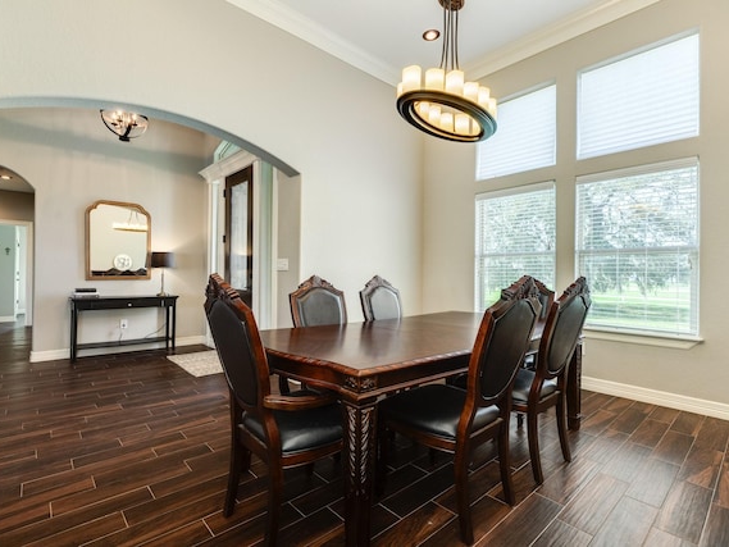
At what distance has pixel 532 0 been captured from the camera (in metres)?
3.44

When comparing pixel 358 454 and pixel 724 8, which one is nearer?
pixel 358 454

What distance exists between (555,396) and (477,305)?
2348mm

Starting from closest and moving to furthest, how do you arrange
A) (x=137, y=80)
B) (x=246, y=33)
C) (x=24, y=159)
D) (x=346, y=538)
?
(x=346, y=538), (x=137, y=80), (x=246, y=33), (x=24, y=159)

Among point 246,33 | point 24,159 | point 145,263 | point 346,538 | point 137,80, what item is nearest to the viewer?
point 346,538

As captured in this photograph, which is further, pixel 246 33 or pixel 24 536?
pixel 246 33

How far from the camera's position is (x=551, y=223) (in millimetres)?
3987

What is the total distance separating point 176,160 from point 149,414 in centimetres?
405

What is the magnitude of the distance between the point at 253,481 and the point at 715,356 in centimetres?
362

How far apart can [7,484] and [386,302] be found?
2.59m

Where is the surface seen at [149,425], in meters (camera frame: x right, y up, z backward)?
(-1.60, -1.13, -2.70)

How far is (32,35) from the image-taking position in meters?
2.26

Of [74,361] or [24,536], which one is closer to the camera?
[24,536]

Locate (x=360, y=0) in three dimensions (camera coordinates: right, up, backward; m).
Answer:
(-0.04, 2.48, -3.38)

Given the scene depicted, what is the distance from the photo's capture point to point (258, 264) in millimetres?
4675

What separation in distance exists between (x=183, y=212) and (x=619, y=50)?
5.70 meters

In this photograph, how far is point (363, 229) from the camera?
169 inches

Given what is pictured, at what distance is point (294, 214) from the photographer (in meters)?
3.77

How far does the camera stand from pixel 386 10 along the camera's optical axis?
3501 mm

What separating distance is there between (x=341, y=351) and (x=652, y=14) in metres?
4.08

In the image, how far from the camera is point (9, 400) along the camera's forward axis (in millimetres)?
3113

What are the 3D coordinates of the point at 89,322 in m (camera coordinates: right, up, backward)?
(-3.65, -0.65, -4.79)

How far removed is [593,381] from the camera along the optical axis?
3.69 m
